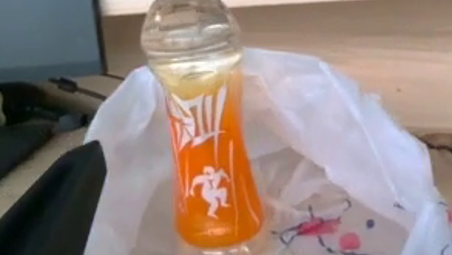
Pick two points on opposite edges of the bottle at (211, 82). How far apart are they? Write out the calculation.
Physical size ≈ 5.4 cm
Edges: (166, 91), (243, 77)
Size in pixels = sqrt((243 - 166)^2 + (91 - 77)^2) = 78 px
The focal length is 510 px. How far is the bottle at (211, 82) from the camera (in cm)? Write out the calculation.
Distance from the camera = focal length * physical size / size in pixels = 510 * 5.4 / 78 = 35.3 cm
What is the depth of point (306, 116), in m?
0.411
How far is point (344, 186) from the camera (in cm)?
42.0
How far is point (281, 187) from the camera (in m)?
0.469
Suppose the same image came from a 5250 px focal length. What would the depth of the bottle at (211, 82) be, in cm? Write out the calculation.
Distance from the camera = focal length * physical size / size in pixels = 5250 * 5.4 / 78 = 363.5 cm
